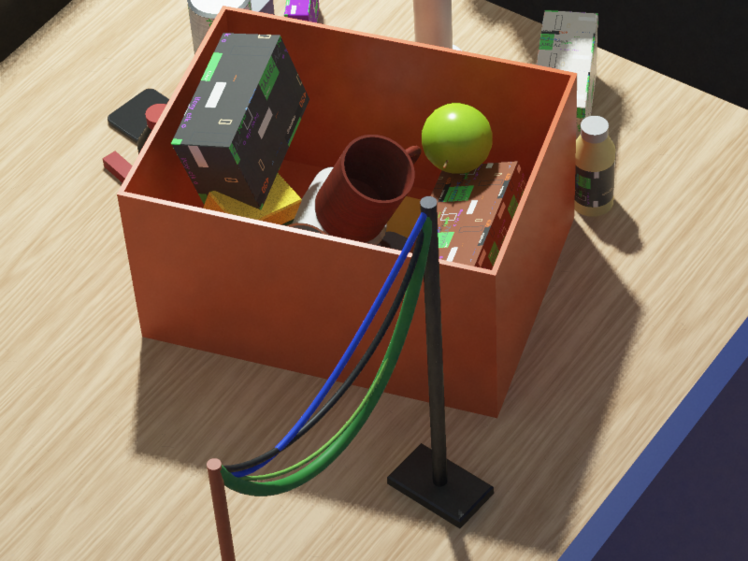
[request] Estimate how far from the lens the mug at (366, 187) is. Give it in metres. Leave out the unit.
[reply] 2.59
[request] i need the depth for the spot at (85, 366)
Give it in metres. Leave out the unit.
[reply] 2.59
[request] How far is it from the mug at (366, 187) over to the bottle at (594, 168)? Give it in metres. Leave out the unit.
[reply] 0.26
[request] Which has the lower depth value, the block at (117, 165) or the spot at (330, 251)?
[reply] spot at (330, 251)
